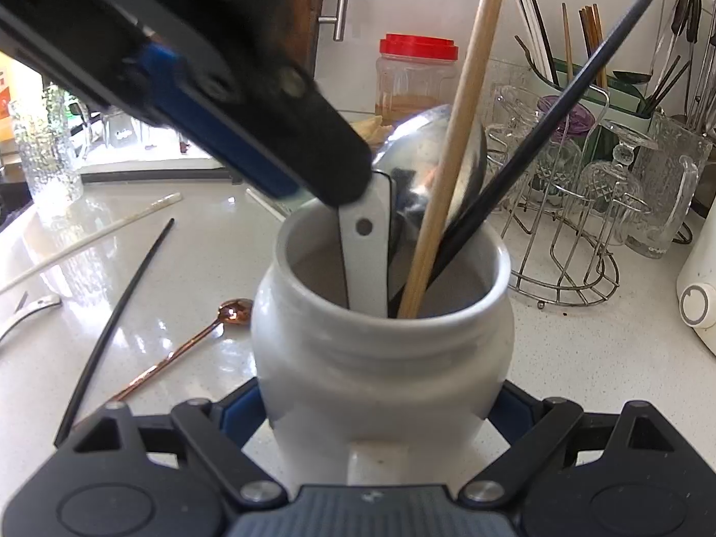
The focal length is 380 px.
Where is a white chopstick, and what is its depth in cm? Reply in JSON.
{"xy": [82, 243], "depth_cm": 29.5}
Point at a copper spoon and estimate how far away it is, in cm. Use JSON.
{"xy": [189, 343], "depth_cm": 22.0}
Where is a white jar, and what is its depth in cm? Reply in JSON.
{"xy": [383, 333], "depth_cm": 7.3}
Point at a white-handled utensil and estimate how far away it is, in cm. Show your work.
Location: (365, 245)
Edges: (341, 242), (388, 244)
Apparent span = √((388 − 341)² + (244 − 242)²) = 47 px
Physical span ≈ 1.2 cm
Distance from the camera = focal length × physical span / apparent span = 380 × 1.2 / 47 = 9.7 cm
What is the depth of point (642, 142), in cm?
25.5
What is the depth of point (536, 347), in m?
0.24
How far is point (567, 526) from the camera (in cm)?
4.5
